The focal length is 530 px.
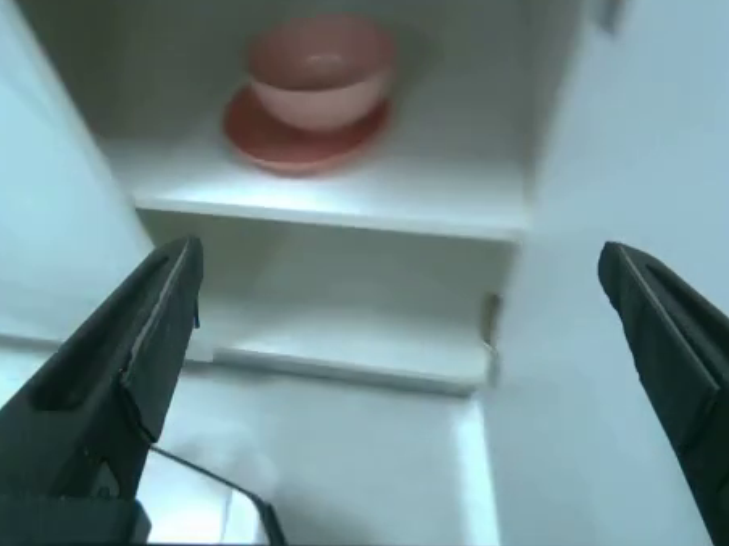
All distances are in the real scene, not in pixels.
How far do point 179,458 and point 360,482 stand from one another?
0.265m

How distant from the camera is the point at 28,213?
0.512 meters

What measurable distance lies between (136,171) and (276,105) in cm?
15.9

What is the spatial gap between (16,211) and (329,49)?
0.353 m

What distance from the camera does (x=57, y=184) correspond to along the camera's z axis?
0.473 metres

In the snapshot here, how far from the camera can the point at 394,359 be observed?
69.3 centimetres

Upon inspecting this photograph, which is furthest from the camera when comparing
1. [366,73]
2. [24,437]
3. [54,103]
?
[366,73]

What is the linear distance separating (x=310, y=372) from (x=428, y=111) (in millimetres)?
442

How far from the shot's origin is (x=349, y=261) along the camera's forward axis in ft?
2.580

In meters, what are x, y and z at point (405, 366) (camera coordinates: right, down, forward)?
(0.054, 0.122, 0.685)

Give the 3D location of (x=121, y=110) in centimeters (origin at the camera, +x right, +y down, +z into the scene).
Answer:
(-27.0, -18.2, 58.7)

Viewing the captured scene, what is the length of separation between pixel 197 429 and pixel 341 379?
8.88 inches

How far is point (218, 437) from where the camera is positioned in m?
0.780

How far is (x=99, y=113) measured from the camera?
590 mm

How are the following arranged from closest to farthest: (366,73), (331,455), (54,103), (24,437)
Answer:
(24,437) → (54,103) → (366,73) → (331,455)

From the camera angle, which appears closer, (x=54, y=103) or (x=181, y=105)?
(x=54, y=103)

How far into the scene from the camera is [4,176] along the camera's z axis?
1.554 ft

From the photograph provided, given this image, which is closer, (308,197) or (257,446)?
(308,197)

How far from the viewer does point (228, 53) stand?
0.653 meters

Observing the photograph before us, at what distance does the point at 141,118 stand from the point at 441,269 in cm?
43.1

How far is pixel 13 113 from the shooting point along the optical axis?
1.354 ft

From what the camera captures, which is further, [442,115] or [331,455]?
[331,455]

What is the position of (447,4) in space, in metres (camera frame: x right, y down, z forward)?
(0.112, -0.361, 0.704)
